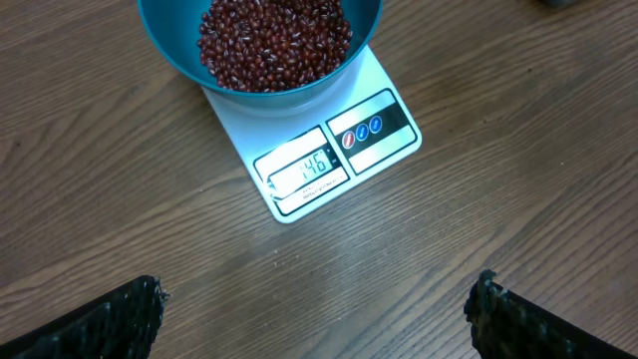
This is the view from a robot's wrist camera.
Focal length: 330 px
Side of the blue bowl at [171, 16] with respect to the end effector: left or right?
left

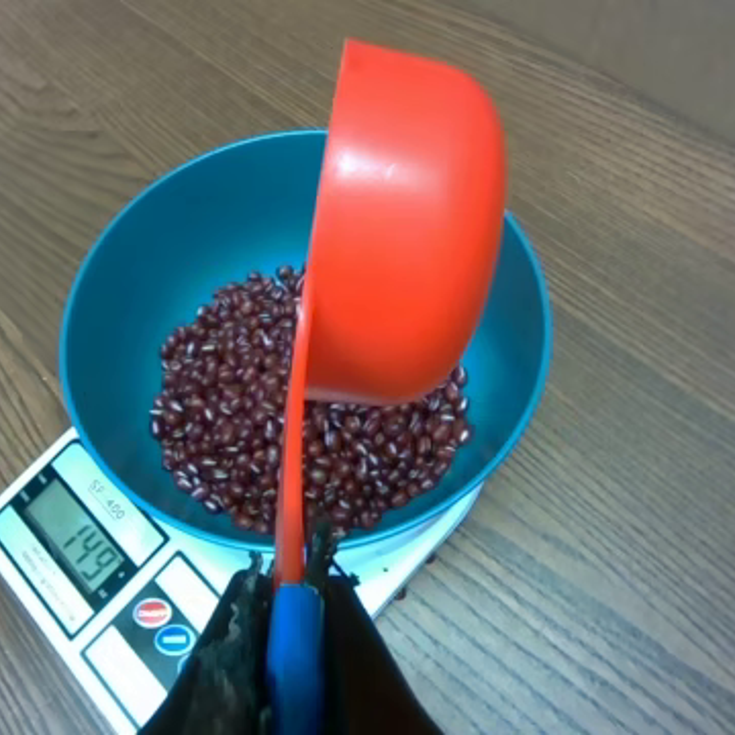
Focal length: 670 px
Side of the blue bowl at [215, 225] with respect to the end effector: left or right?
left

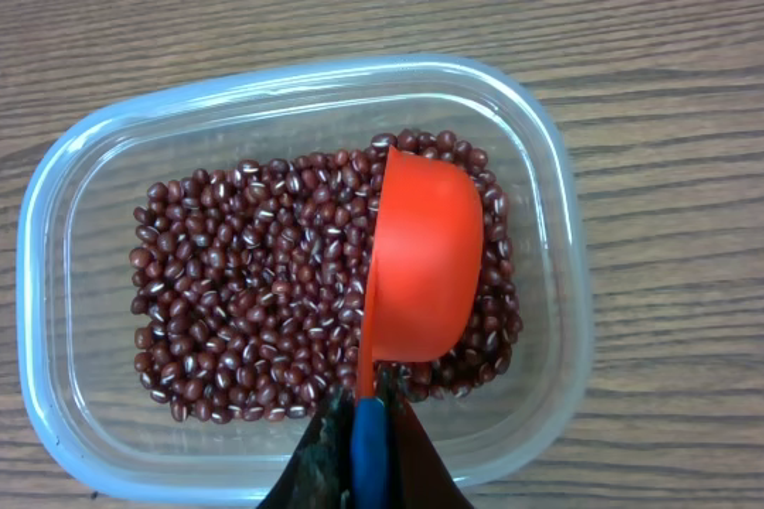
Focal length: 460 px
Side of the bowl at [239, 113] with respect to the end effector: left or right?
left

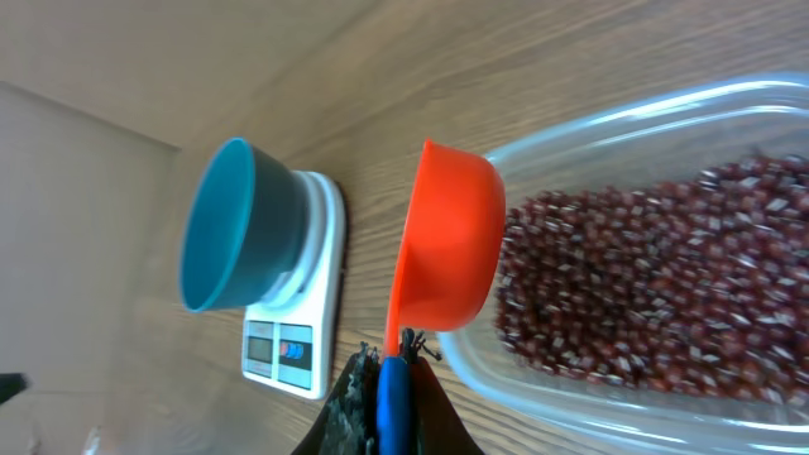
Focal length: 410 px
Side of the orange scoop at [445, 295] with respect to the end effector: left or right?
right

